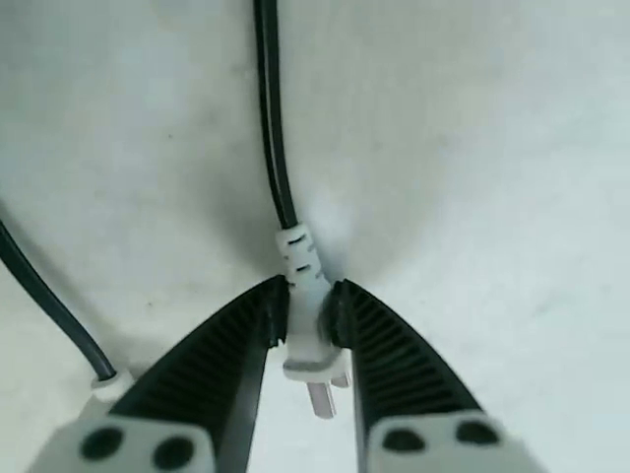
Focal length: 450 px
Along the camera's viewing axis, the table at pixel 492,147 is 101 millimeters out.
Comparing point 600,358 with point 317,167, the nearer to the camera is point 317,167.
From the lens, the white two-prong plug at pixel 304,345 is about 121 millimeters away.
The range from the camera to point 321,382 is 122 millimeters.
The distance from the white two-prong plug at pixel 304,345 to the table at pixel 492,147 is 68 millimeters.
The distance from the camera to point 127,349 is 134 millimeters.
